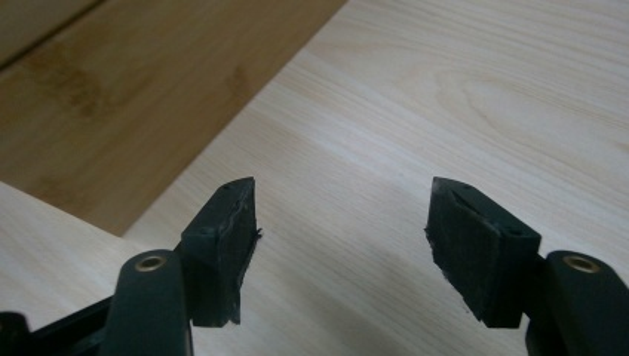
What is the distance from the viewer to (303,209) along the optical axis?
0.135m

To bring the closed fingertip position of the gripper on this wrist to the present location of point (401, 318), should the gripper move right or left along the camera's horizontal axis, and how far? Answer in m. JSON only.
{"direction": "right", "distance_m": 0.022}

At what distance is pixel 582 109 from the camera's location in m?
0.147

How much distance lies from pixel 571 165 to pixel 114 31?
17.5 cm

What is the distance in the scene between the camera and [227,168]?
147 millimetres

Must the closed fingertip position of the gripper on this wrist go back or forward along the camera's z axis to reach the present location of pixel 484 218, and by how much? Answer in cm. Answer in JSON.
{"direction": "back", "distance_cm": 4.3}

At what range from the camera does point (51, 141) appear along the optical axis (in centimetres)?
9.3

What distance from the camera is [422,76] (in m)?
0.164

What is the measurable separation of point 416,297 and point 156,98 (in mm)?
118

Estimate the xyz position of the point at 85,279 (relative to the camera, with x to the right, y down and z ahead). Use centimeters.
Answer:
(-9.1, 4.1, 12.7)

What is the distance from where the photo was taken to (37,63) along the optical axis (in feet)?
0.267

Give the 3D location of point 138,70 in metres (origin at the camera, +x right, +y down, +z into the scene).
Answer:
(-0.058, -0.035, 0.105)

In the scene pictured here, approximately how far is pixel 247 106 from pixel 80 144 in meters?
0.078

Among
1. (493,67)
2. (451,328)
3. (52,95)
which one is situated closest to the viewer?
(52,95)

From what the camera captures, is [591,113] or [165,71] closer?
[165,71]

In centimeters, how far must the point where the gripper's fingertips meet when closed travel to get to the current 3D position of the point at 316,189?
2.7

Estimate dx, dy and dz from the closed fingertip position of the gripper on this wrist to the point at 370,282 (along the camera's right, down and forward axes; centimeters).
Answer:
(1.2, 3.2, 0.6)

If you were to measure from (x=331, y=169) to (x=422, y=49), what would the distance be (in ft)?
0.289

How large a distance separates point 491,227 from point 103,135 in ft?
0.382

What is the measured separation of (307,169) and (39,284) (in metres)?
0.117

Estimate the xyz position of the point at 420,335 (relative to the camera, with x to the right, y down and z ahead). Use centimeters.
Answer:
(3.6, 5.4, 10.9)

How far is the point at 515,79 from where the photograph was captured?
0.520ft

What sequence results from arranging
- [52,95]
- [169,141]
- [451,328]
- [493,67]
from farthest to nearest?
1. [493,67]
2. [169,141]
3. [451,328]
4. [52,95]

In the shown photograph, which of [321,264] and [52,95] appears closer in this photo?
[52,95]

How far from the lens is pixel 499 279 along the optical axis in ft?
0.214

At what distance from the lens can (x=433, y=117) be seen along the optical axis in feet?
0.498

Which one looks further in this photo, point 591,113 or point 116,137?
point 591,113
